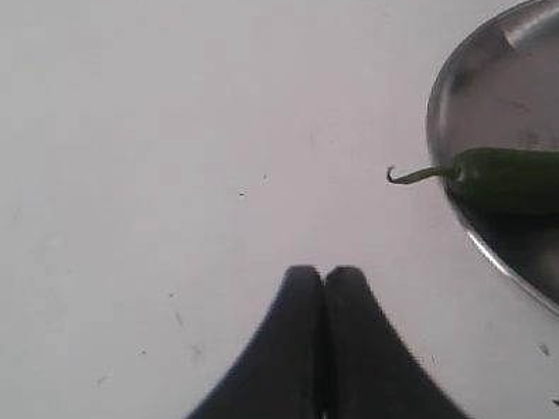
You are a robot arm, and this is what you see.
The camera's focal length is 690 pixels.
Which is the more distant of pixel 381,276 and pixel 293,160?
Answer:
pixel 293,160
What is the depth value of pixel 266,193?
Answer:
31.4 centimetres
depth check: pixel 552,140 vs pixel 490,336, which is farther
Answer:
pixel 552,140
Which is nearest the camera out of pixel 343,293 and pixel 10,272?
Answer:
pixel 343,293
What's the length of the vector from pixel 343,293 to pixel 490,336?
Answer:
16.5 centimetres
